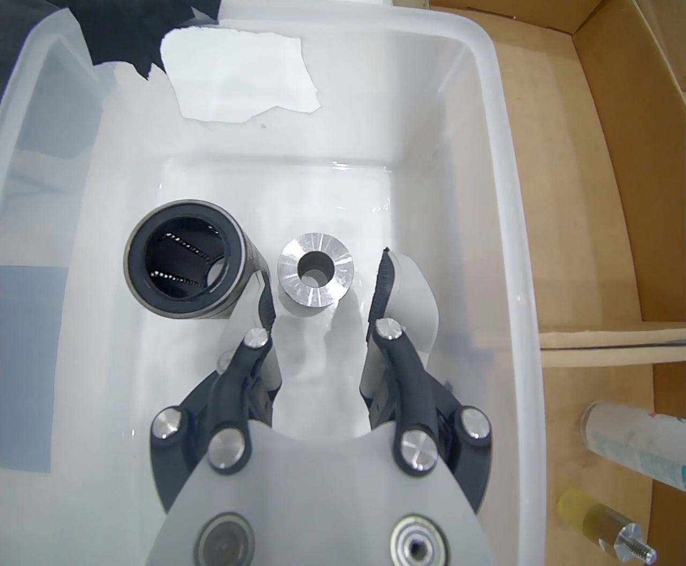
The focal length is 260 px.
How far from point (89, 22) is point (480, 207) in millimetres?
183

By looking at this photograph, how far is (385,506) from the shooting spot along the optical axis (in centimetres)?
4.8

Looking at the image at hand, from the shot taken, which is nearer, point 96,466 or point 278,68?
point 278,68

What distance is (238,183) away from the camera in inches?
7.32

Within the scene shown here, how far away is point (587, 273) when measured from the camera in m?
0.192

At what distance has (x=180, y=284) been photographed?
13.0 cm

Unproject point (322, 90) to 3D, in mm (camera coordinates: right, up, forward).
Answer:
(-6, 98, 134)

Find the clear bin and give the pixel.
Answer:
[482,161]

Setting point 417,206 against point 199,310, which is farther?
point 417,206

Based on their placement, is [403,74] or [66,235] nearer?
[403,74]

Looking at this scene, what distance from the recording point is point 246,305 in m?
0.106

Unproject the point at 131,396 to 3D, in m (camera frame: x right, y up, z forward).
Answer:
(-0.129, -0.079, 0.157)

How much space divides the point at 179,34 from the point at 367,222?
14.2 cm

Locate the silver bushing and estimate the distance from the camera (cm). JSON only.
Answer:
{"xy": [315, 276], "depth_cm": 14.1}

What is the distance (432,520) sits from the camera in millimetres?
46

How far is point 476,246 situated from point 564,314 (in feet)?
0.491

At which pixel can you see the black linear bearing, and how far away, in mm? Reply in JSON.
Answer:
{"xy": [185, 258], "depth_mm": 135}

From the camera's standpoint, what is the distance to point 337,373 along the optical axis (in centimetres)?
16.9

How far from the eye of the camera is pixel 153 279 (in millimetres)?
107

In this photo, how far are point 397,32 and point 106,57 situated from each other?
0.136 metres
